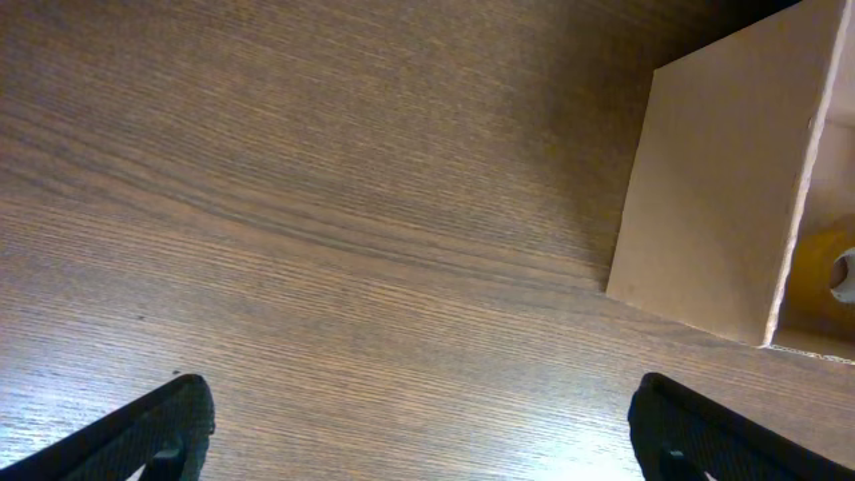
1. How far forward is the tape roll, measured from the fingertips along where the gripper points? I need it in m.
0.155
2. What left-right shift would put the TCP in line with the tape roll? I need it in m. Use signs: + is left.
-0.243
